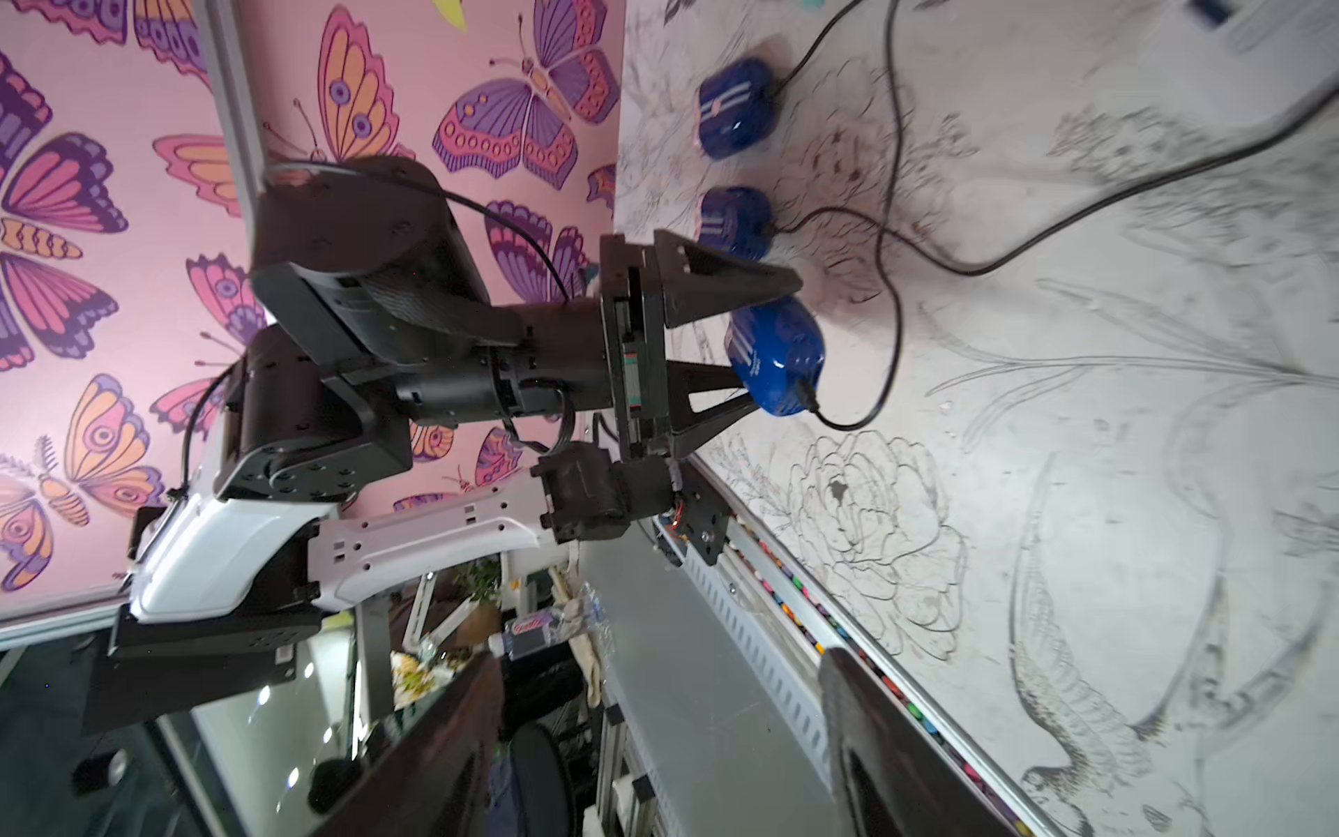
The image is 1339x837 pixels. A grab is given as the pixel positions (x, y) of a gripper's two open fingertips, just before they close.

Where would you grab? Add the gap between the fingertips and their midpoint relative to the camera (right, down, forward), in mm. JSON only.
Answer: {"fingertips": [[766, 39], [766, 155]], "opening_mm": 71, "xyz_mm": [78, -208, 336]}

